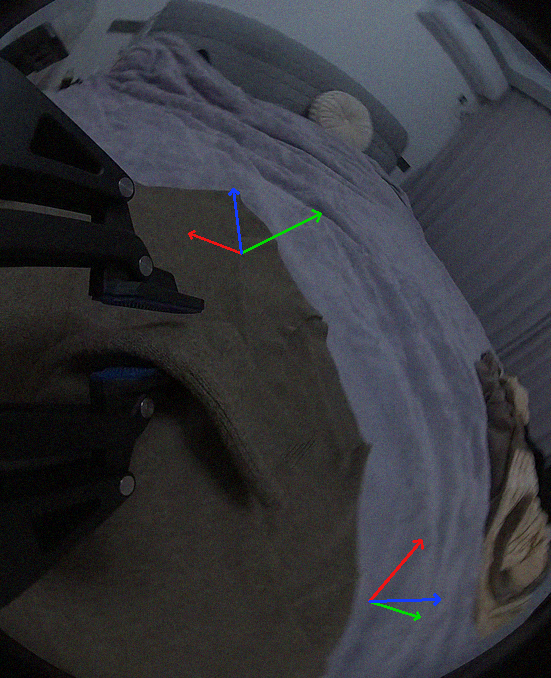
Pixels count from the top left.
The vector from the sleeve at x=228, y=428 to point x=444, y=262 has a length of 1842 millimeters.
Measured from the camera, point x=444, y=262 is 1377 millimeters away.
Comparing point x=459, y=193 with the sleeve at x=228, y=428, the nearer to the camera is the sleeve at x=228, y=428.
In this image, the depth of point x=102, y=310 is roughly 140 millimeters.
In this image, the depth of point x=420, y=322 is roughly 410 millimeters.
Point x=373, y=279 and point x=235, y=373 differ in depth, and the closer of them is point x=235, y=373.
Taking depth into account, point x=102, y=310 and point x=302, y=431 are 153 millimeters apart.
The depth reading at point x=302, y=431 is 170 millimeters.
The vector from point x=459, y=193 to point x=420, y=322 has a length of 1702 millimeters.
